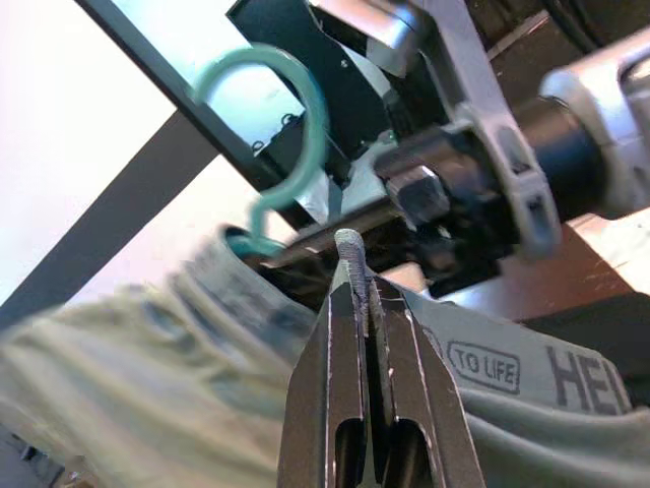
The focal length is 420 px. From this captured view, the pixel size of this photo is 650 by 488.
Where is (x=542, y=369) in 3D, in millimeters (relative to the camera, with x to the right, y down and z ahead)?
(75, 44, 144)

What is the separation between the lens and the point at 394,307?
3.40 inches

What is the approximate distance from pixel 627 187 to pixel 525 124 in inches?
1.66

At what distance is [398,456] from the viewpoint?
68 millimetres

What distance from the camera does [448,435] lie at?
6.4 centimetres

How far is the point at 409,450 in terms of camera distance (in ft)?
0.218

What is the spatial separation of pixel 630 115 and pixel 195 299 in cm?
16.2

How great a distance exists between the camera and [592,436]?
5.22 inches

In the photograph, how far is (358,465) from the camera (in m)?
0.066

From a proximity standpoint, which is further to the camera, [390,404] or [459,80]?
[459,80]

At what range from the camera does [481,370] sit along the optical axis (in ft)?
0.425

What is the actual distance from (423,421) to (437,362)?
0.042 ft

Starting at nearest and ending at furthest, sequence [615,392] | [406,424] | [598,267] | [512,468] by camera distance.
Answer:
[406,424] < [512,468] < [615,392] < [598,267]

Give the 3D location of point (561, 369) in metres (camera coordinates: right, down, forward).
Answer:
(0.085, 0.046, 0.149)

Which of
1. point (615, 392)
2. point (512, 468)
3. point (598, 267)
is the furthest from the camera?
point (598, 267)

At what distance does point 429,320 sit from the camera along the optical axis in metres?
0.126

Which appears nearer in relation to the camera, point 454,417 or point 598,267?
point 454,417

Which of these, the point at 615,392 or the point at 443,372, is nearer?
the point at 443,372

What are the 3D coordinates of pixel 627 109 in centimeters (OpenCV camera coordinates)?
(10.0, -4.5, 13.7)

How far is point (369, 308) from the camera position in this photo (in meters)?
0.092

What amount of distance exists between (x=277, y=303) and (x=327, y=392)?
0.076 metres

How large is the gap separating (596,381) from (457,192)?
0.094 m
